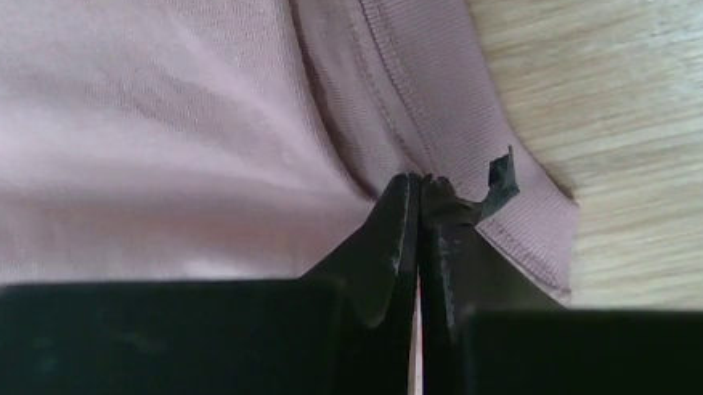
### How far do the fingertips need to slide left or right to match up with the pink cloth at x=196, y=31 in cm? Roughly is fine. Return JSON. Positive means right.
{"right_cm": -5}

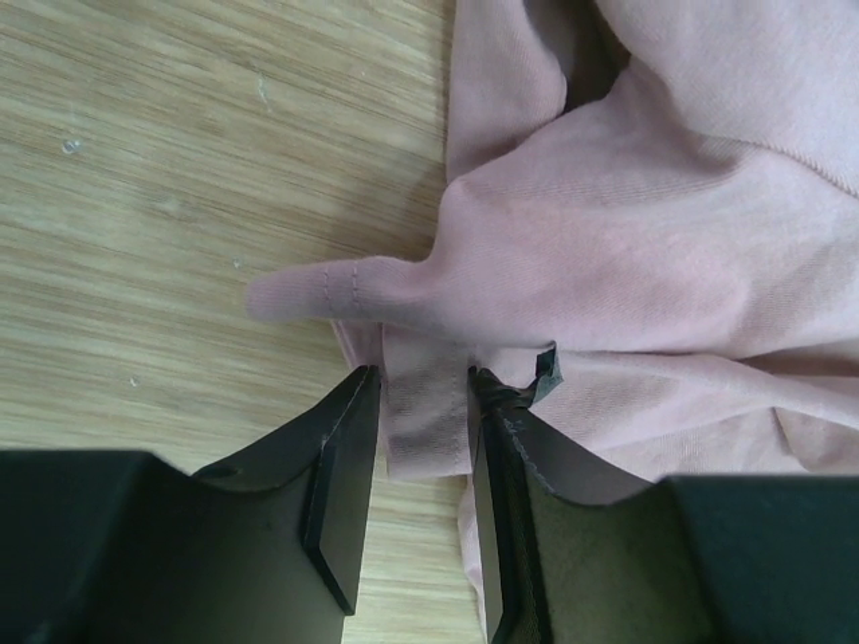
### How far do the fingertips need to slide left or right to match up with the pink cloth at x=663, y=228 in cm? Roughly is fine. Return JSON. Use signs: + is right.
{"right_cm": 5}

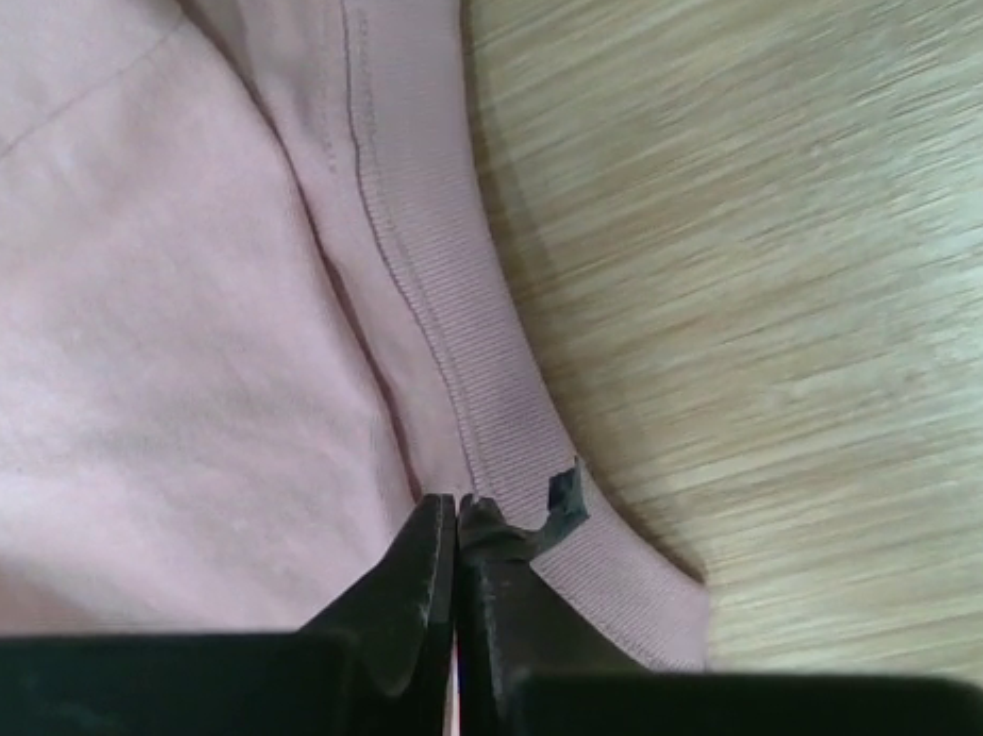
### How far do the fingertips need to slide left or right to match up with the pink cloth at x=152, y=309 in cm? Roughly is fine. Return JSON. Positive means right.
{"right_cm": -7}

